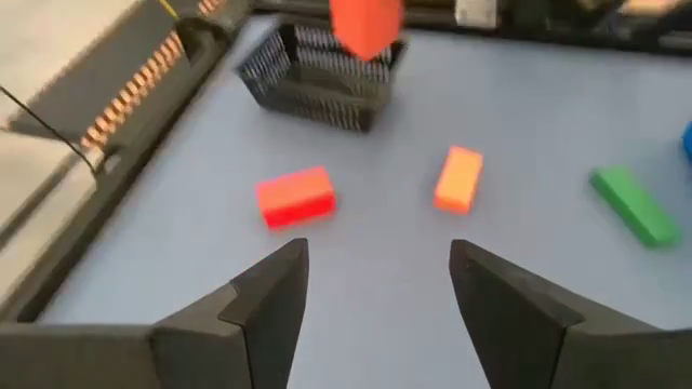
Prompt: How should the gripper move sideways to get away from the green block at (652,225): to the left or to the right? Return JSON.
Response: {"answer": "left"}

Prompt: For the green block at (652,225) to end up at the red block at (296,198), does it shift right or left? Return JSON.
Response: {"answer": "left"}

